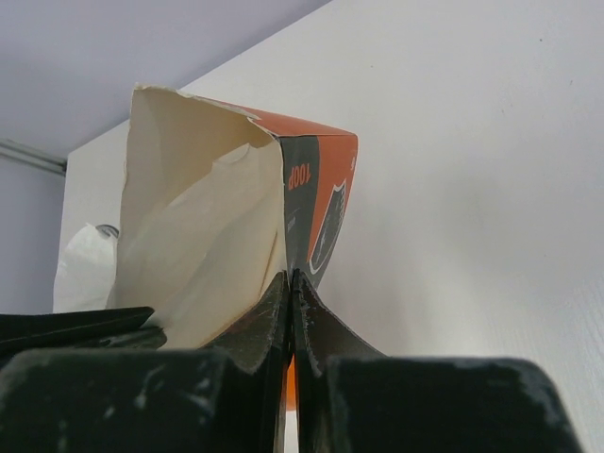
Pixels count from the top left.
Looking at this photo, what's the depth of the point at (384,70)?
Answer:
44.8 centimeters
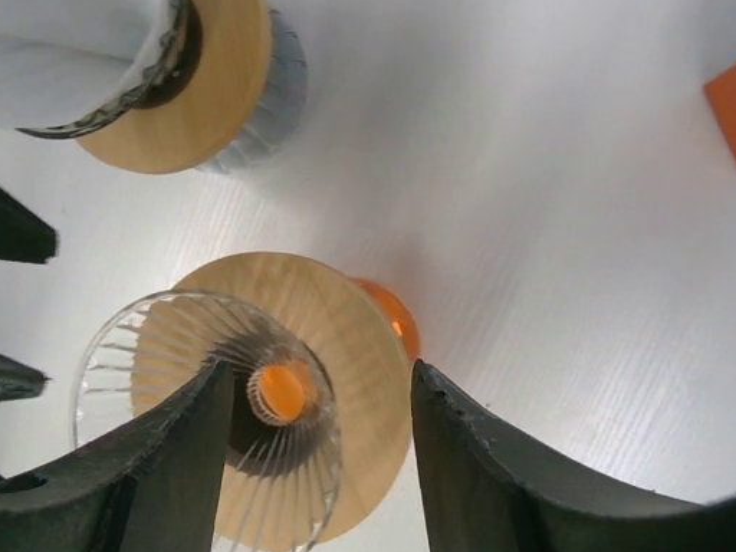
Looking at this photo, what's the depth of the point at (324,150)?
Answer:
35.6 centimeters
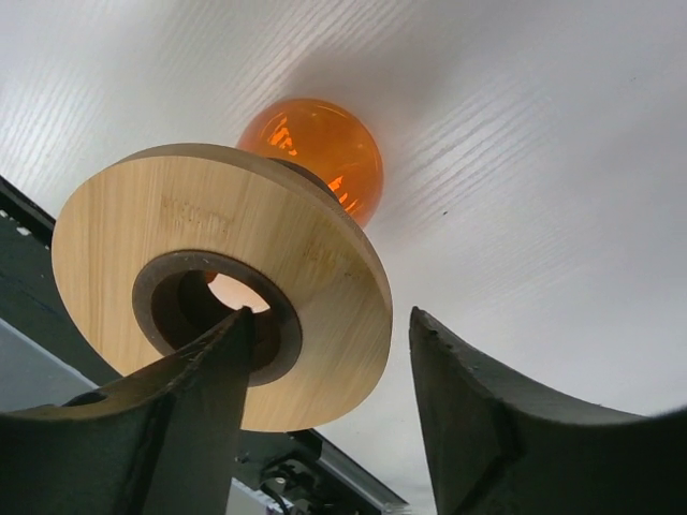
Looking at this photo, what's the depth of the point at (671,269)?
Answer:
25.2 centimeters
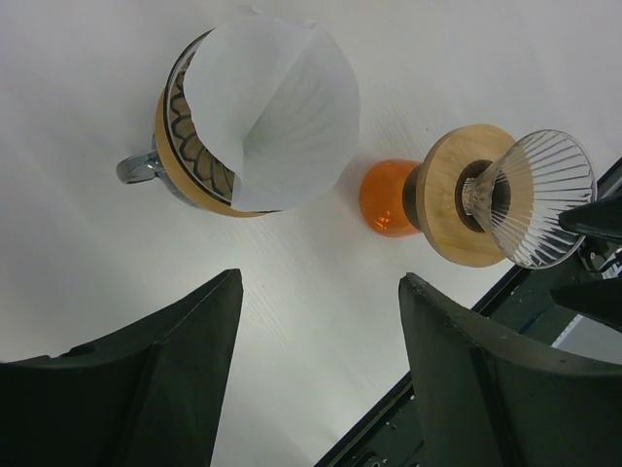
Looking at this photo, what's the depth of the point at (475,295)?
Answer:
50.4 centimeters
